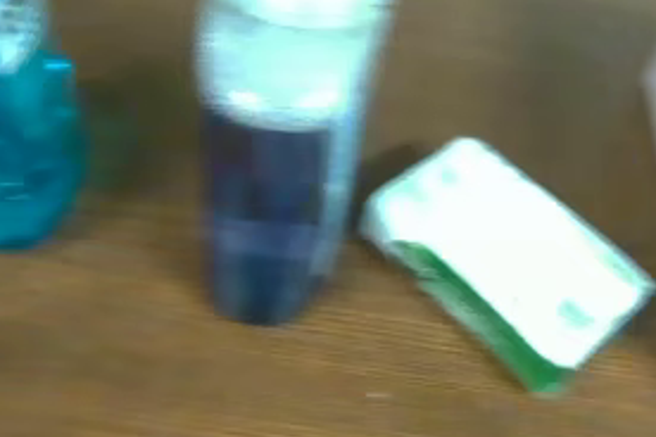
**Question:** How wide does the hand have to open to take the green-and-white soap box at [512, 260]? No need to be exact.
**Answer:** approximately 2 inches

